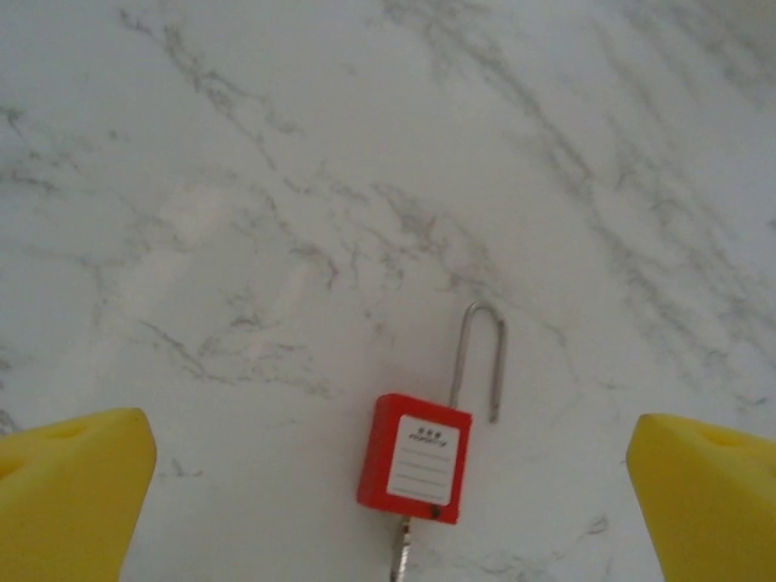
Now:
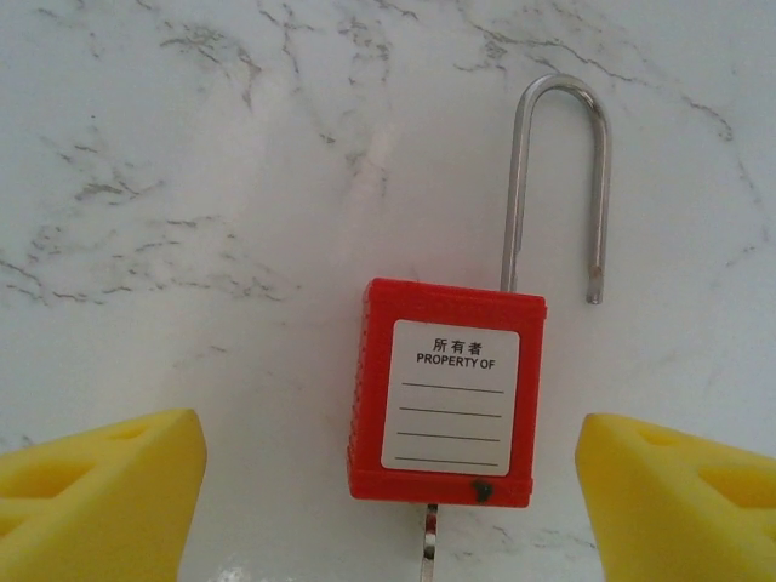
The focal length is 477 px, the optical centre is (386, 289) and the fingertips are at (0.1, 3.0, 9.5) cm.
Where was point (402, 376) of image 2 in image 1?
[401, 444]
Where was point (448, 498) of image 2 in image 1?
[417, 514]
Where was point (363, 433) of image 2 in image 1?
[379, 473]
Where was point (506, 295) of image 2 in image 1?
[454, 409]
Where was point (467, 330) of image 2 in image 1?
[435, 424]
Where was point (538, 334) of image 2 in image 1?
[468, 432]
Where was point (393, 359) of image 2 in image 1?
[398, 435]
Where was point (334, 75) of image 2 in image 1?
[374, 282]
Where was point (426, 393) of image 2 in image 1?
[412, 455]
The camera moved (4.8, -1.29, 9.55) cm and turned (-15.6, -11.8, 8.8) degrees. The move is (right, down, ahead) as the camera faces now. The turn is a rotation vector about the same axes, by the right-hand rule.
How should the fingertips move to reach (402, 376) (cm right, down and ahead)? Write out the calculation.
Match in image 1: (401, 444)
Lens distortion: small
Corrected for the turn = (401, 444) rotated by (15.6, 11.8, -8.8) degrees = (512, 300)
Shift in x = 512 − 402 = 110 px
Pixels from centre = 512 − 386 = 126 px
Depth = (focal length × move right − pixels from centre × move ahead) ÷ shift = (477 × 4.8 − 126 × 9.55) ÷ 110 = (2289.6 − 1203.3) ÷ 110 = 1086.3 ÷ 110 = 9.9 cm
Right of the camera = (x − centre x) × depth ÷ focal length = (402 − 386) × 9.9 ÷ 477 = 0.3 cm
Down from the camera = (y − centre y) × depth ÷ focal length = (376 − 289) × 9.9 ÷ 477 = 1.8 cm
Offset = (right, down, depth) − fingertips = (0.3, 1.8, 9.9) − (0.1, 3.0, 9.5) = (0.2, -1.2, 0.4) cm
Between the fingers? maybe
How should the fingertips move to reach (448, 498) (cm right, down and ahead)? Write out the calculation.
Match in image 1: (417, 514)
Lens distortion: small
Corrected for the turn = (417, 514) rotated by (15.6, 11.8, -8.8) degrees = (535, 362)
Shift in y = 362 − 498 = -136 px
Pixels from centre = 362 − 289 = 73 px
Depth = (focal length × move down − pixels from centre × move ahead) ÷ shift = (477 × (-1.29) − 73 × 9.55) ÷ (-136) = (-615.33 − 697.15) ÷ (-136) = -1312.48 ÷ (-136) = 9.7 cm
Right of the camera = (x − centre x) × depth ÷ focal length = (448 − 386) × 9.7 ÷ 477 = 1.3 cm
Down from the camera = (y − centre y) × depth ÷ focal length = (498 − 289) × 9.7 ÷ 477 = 4.3 cm
Offset = (right, down, depth) − fingertips = (1.3, 4.3, 9.7) − (0.1, 3.0, 9.5) = (1.2, 1.3, 0.2) cm
Between the fingers? maybe
